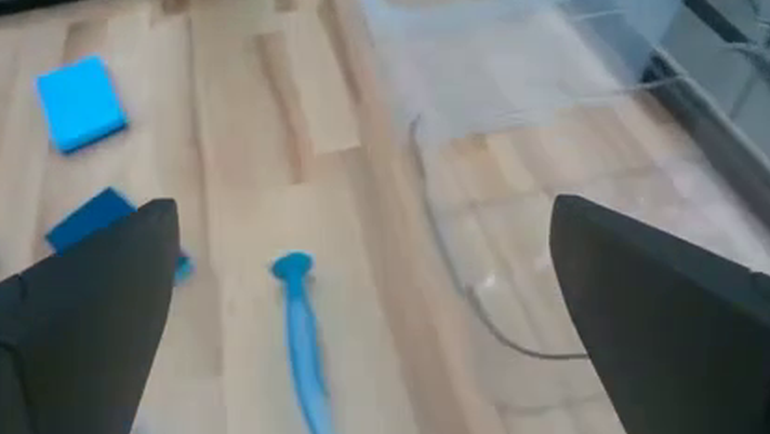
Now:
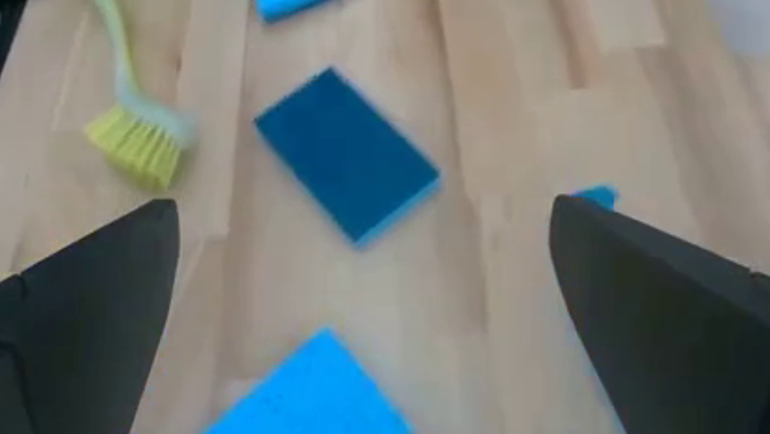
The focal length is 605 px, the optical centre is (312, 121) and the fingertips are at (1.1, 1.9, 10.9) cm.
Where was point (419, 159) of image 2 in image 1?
[176, 249]
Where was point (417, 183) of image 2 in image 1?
[172, 267]
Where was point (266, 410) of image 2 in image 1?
out of view
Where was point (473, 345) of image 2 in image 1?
[211, 389]
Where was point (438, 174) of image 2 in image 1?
[189, 258]
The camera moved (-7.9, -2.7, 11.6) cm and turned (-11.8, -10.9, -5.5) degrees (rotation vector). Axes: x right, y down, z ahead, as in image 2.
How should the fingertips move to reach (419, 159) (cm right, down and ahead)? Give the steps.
Same point in image 1: (176, 249)
Lens distortion: small
With the camera's turn undone = (176, 249) rotated by (11.8, 10.9, 5.5) degrees = (290, 113)
Shift in x = 290 − 419 = -129 px
Pixels from centre = 290 − 312 = -22 px
Depth = (focal length × move right − pixels from centre × move ahead) ÷ shift = (605 × (-7.9) − (-22) × 11.6) ÷ (-129) = (-4779.5 − (-255.2)) ÷ (-129) = -4524.3 ÷ (-129) = 35.1 cm
Right of the camera = (x − centre x) × depth ÷ focal length = (419 − 312) × 35.1 ÷ 605 = 6.2 cm
Down from the camera = (y − centre y) × depth ÷ focal length = (159 − 121) × 35.1 ÷ 605 = 2.2 cm
Offset = (right, down, depth) − fingertips = (6.2, 2.2, 35.1) − (1.1, 1.9, 10.9) = (5.1, 0.3, 24.2) cm
Between the fingers? no
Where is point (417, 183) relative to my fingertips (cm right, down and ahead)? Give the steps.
Same point in image 1: (172, 267)
Lens distortion: small
With the camera's turn undone = (172, 267) rotated by (11.8, 10.9, 5.5) degrees = (285, 130)
Shift in x = 285 − 417 = -132 px
Pixels from centre = 285 − 312 = -27 px
Depth = (focal length × move right − pixels from centre × move ahead) ÷ shift = (605 × (-7.9) − (-27) × 11.6) ÷ (-132) = (-4779.5 − (-313.2)) ÷ (-132) = -4466.3 ÷ (-132) = 33.8 cm
Right of the camera = (x − centre x) × depth ÷ focal length = (417 − 312) × 33.8 ÷ 605 = 5.9 cm
Down from the camera = (y − centre y) × depth ÷ focal length = (183 − 121) × 33.8 ÷ 605 = 3.5 cm
Offset = (right, down, depth) − fingertips = (5.9, 3.5, 33.8) − (1.1, 1.9, 10.9) = (4.8, 1.6, 22.9) cm
Between the fingers? no
